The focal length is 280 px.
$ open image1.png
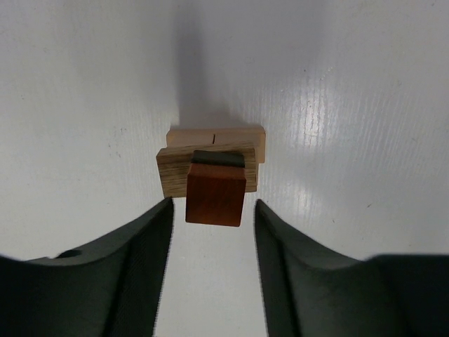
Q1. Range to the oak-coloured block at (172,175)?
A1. 0.169 meters.

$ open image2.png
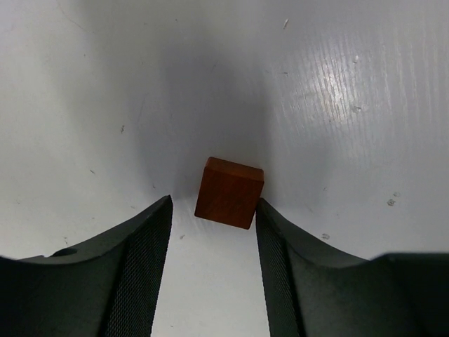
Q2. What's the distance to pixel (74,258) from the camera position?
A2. 0.069 meters.

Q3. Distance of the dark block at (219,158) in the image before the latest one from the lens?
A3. 0.154 meters.

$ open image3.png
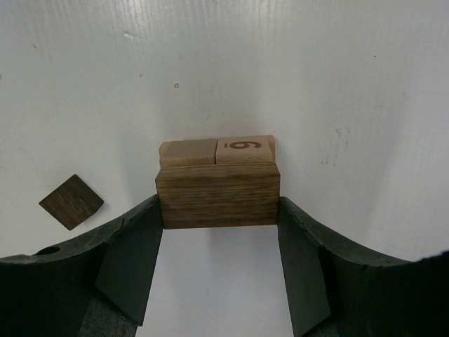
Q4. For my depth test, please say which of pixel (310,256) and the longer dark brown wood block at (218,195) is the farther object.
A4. The longer dark brown wood block at (218,195).

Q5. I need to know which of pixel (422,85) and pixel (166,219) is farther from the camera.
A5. Pixel (422,85).

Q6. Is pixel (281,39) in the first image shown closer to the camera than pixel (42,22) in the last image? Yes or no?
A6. No.

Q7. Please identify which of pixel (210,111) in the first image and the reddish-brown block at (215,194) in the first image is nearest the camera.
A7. The reddish-brown block at (215,194) in the first image.

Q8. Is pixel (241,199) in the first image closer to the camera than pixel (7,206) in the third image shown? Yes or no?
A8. Yes.

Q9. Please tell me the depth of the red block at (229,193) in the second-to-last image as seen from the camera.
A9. 0.136 meters.

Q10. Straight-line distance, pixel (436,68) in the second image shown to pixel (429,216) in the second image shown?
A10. 0.076 meters.

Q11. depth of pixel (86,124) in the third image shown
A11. 0.184 meters.

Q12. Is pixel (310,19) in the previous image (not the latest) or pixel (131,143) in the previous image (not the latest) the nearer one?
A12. Pixel (310,19) in the previous image (not the latest).

